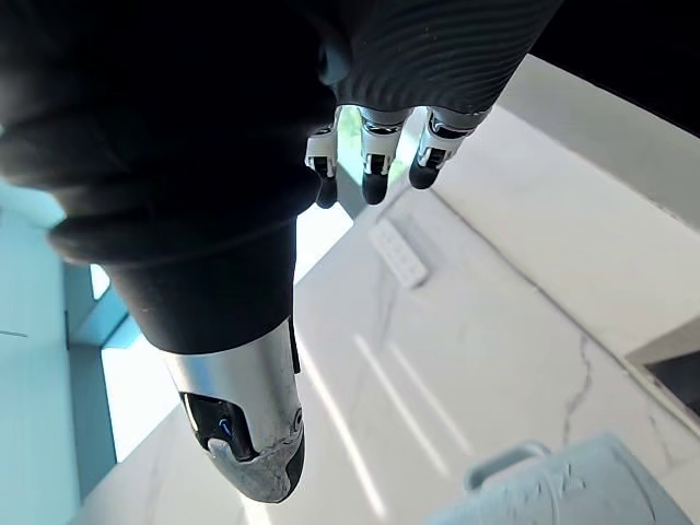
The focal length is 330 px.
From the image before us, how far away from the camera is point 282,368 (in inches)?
2.85

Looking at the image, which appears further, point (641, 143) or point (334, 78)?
point (641, 143)

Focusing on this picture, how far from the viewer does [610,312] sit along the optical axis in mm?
405

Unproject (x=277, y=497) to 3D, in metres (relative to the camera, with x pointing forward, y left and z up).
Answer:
(0.082, 0.016, -0.054)

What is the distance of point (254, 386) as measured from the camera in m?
0.07

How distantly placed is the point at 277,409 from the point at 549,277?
1.953 feet

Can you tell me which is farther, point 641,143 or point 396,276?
point 396,276

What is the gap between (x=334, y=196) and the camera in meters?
0.16

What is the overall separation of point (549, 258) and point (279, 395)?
0.48 metres

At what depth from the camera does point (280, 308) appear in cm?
6.5

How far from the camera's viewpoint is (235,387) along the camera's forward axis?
0.07m

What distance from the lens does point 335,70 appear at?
61 mm

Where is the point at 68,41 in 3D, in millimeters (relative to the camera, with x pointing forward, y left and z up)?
(39, 33, 28)

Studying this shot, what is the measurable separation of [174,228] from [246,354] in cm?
2.8

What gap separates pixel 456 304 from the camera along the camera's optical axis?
2.432 ft

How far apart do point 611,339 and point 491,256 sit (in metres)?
0.27

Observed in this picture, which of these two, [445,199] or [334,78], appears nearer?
[334,78]

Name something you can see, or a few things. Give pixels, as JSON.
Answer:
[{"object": "cup", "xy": [558, 488]}]
